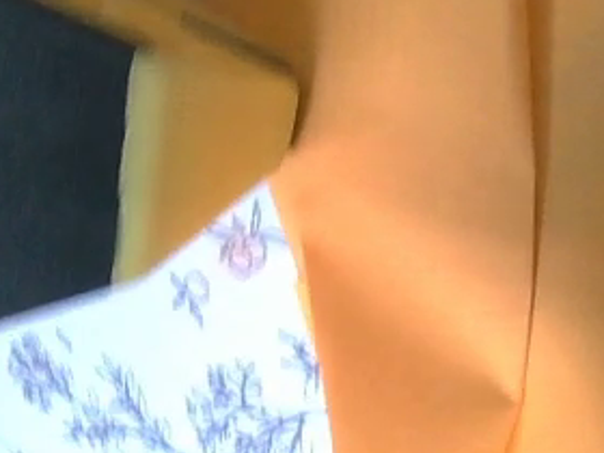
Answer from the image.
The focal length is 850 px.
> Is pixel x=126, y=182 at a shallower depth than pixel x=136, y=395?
Yes
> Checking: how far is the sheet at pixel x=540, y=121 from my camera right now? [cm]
About 11.9 cm
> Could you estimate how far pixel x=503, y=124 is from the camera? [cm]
About 12.1 cm
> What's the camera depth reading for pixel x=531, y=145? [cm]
About 12.0 cm
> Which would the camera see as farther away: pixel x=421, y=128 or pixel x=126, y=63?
Pixel x=421, y=128
